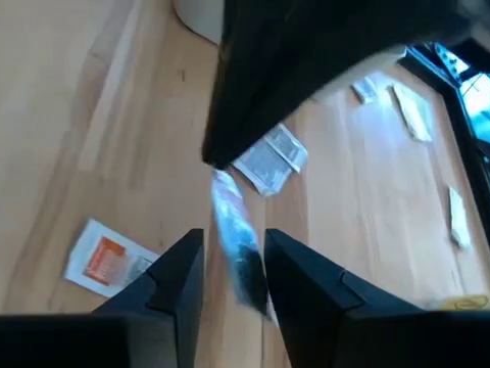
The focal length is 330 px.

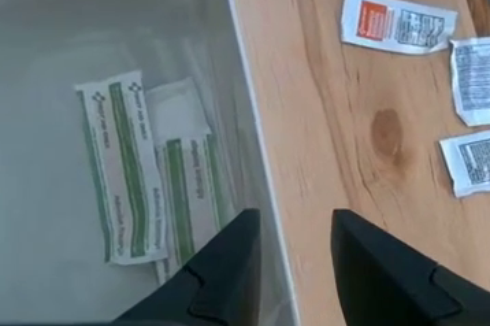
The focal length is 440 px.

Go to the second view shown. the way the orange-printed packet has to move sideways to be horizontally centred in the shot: left.
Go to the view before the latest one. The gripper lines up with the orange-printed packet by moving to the left.
